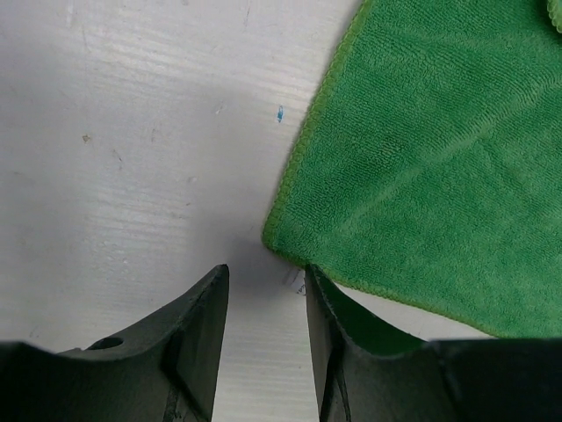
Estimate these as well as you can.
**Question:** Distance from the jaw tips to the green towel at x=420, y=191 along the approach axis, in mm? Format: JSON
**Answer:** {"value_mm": 32}

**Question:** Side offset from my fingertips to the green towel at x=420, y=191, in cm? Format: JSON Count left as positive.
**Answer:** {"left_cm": -7.0}

